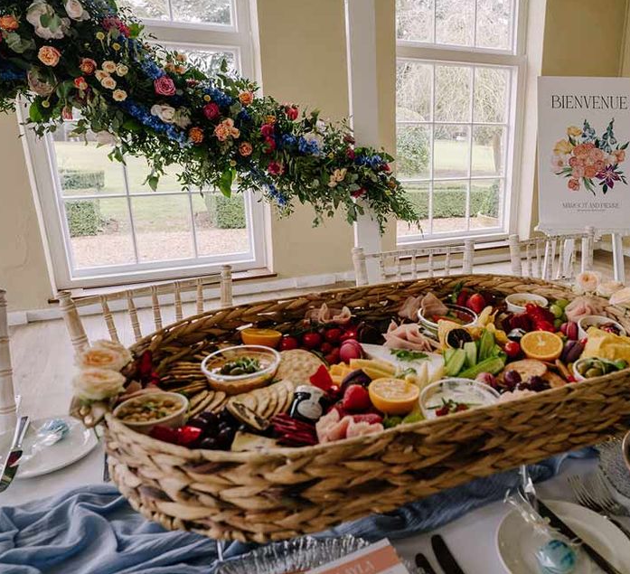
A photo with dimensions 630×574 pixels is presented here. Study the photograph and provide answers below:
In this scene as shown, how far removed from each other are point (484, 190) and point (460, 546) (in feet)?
13.5

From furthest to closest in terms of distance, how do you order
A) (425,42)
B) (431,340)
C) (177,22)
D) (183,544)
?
(425,42) > (177,22) > (431,340) > (183,544)

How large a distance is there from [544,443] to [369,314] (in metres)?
0.48

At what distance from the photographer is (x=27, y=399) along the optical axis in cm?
225

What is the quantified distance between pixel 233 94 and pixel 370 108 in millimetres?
481

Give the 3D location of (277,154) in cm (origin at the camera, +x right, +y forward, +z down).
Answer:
(-12, 149, -42)

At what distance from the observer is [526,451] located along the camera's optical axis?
550 mm

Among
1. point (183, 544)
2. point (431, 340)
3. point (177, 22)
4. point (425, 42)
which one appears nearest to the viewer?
point (183, 544)

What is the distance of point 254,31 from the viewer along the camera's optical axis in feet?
10.7

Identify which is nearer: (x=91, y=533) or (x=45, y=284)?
(x=91, y=533)

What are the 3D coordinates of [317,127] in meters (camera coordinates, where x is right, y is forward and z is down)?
(0.01, 1.56, -0.53)

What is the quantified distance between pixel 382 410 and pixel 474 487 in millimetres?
174

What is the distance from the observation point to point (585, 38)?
13.2 ft

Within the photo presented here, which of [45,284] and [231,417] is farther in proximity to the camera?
[45,284]

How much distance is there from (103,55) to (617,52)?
4660mm

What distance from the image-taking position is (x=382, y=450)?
467 millimetres

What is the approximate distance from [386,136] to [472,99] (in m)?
0.97

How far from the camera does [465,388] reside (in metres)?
0.64

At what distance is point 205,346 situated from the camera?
855 mm

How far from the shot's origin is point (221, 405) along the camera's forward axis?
2.17ft

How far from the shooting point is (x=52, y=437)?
2.76ft

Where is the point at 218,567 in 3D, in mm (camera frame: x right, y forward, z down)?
(-112, 553, 326)

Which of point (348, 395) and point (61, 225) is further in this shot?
point (61, 225)
